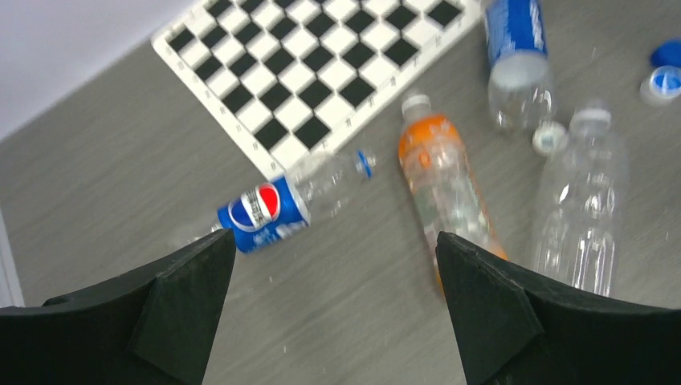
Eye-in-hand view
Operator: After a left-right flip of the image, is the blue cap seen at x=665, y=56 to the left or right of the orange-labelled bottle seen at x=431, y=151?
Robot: left
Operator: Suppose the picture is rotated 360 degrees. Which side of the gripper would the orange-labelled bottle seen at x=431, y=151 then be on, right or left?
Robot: right
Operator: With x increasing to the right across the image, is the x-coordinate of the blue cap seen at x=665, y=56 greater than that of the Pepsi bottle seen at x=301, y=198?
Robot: yes
